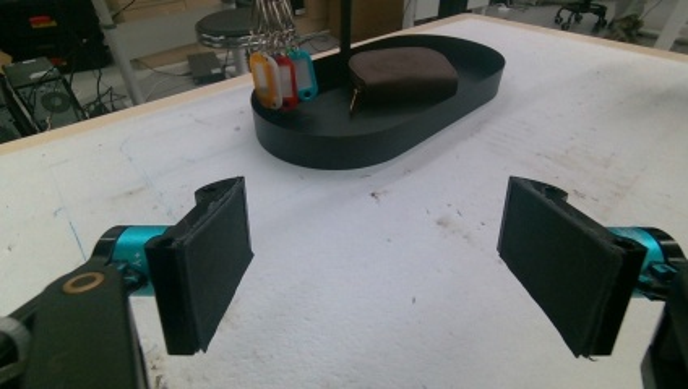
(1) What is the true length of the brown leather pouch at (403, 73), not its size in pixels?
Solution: I'd put the brown leather pouch at (403, 73) at 4.2 in.
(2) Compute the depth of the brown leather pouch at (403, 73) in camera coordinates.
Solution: Somewhere near 13.8 in.
